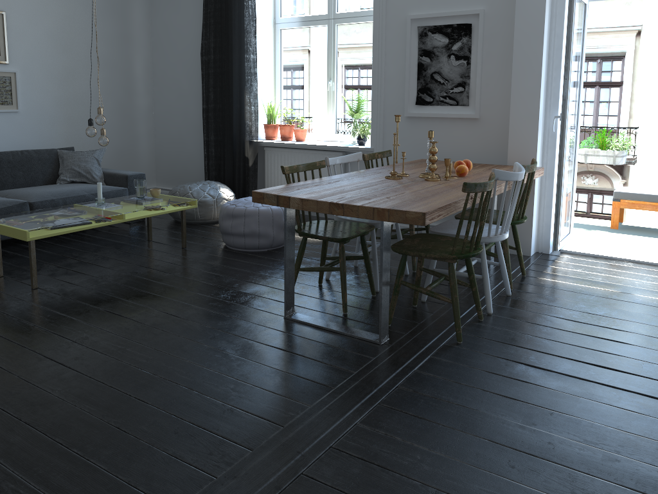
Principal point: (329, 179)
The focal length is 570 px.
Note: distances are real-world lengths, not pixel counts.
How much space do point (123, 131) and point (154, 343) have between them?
4.43 metres

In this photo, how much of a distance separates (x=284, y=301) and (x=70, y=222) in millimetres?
8077

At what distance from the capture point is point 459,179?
3.62 m

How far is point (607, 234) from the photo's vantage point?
527cm

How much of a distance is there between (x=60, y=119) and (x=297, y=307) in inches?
160

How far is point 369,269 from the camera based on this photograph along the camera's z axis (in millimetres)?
3494

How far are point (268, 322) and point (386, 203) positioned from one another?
0.97 metres

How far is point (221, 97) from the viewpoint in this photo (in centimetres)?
619

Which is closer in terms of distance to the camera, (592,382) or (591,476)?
(591,476)

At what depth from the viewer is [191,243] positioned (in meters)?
4.79

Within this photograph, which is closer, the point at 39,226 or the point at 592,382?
the point at 592,382

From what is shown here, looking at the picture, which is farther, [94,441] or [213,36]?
[213,36]

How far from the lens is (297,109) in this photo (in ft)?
21.1

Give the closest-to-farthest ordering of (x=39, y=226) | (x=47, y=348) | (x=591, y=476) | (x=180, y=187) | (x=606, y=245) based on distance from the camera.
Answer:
(x=591, y=476)
(x=47, y=348)
(x=606, y=245)
(x=180, y=187)
(x=39, y=226)

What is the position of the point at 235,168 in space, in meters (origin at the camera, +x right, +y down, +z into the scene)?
(-1.02, -0.12, 6.15)

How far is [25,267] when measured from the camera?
13.3 ft

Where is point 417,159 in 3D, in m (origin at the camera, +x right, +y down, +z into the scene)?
(0.81, -0.18, 5.14)

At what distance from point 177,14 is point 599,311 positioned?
5.44 metres

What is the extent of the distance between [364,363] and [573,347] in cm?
107

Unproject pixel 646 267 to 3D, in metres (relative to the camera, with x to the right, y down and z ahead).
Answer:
(2.36, 0.65, 4.22)

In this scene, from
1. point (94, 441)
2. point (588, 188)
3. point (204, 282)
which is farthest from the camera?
point (588, 188)

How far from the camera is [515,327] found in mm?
3067

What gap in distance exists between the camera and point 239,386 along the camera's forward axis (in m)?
2.40
